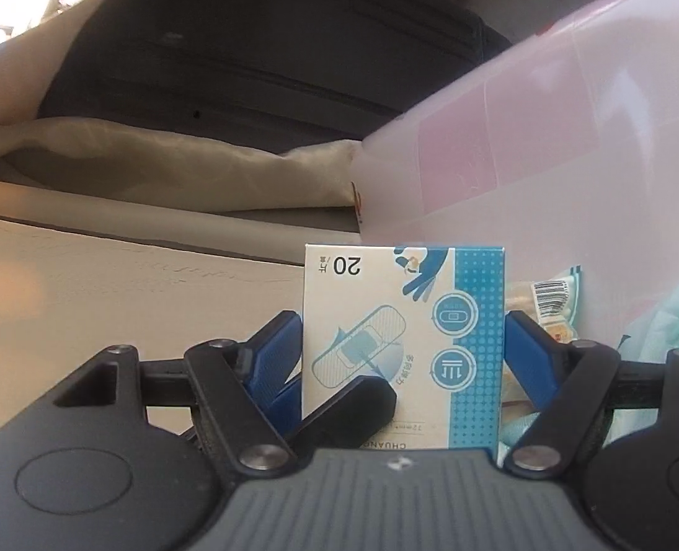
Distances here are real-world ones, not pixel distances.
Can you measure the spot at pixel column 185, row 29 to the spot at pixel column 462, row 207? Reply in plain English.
That's roughly 40.7 centimeters.
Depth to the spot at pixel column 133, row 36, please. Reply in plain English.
Somewhere near 46.3 centimeters.
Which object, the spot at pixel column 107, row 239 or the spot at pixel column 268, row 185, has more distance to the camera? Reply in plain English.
It's the spot at pixel column 268, row 185.
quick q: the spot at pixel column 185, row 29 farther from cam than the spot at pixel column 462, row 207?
yes
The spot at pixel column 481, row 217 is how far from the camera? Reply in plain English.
Depth: 37.6 centimeters.
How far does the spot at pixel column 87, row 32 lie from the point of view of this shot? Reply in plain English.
42.1 centimeters or so.
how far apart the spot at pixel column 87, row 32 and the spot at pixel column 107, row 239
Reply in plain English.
Around 24.3 centimeters.
